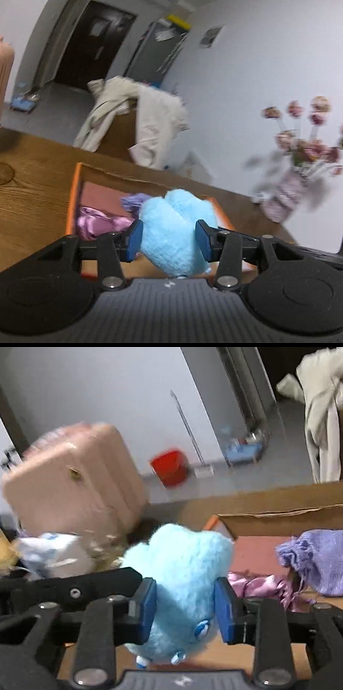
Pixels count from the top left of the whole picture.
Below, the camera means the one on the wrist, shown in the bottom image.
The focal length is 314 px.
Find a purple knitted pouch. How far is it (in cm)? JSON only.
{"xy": [339, 561], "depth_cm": 31.2}
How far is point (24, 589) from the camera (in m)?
0.118
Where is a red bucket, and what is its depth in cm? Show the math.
Position in the image: (169, 467)
Edge pixels: (157, 476), (187, 459)
Size in pixels = √((187 - 157)² + (476 - 459)²) = 34 px
Real size ≈ 33.1 cm
Distance = focal length · real size / size in pixels = 314 · 33.1 / 34 = 305.7 cm
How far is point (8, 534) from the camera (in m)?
1.818
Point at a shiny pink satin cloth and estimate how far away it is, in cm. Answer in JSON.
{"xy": [255, 582], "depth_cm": 32.6}
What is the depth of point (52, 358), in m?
2.999
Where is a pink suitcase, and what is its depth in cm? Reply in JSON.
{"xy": [74, 482], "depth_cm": 56.6}
